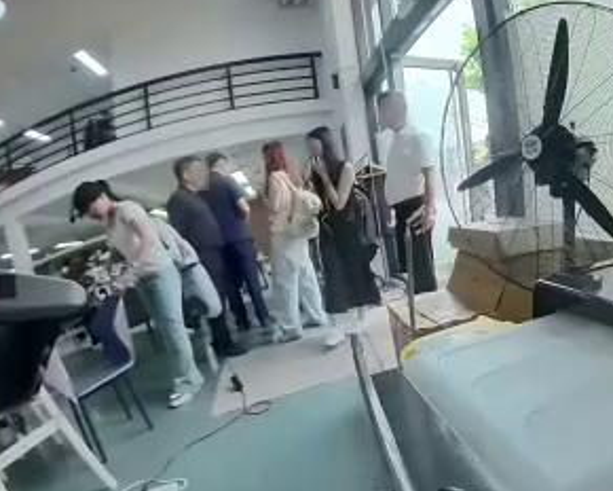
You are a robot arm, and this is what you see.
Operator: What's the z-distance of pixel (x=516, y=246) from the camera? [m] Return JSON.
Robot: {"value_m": 1.08}
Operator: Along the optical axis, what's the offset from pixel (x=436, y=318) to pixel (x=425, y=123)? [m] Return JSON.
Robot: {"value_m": 2.19}
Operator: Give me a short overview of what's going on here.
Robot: Several people are standing around in a bright indoor space with a green floor and a railed balcony above. On the left, a person in a dark cap leans over near a chair, while others stand in a group further back. On the right there are cardboard boxes, a large black fan and a pale plastic-looking object close to the camera.
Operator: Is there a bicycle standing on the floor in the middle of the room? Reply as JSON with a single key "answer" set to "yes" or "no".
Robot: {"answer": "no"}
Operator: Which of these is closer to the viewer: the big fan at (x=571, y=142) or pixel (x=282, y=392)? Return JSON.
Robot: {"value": "big fan at (x=571, y=142)"}
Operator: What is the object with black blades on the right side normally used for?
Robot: It is used to blow air around to cool people or a room.
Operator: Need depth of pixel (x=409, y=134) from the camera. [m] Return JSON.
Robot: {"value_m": 2.24}
